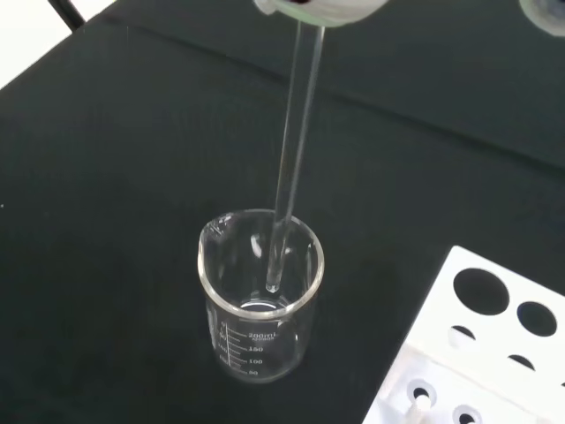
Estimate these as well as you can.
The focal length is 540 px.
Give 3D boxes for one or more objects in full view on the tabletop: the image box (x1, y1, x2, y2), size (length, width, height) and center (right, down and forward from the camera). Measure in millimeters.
- clear glass beaker: [198, 209, 324, 382], [70, 67, 96], [-14, 54, 333] mm

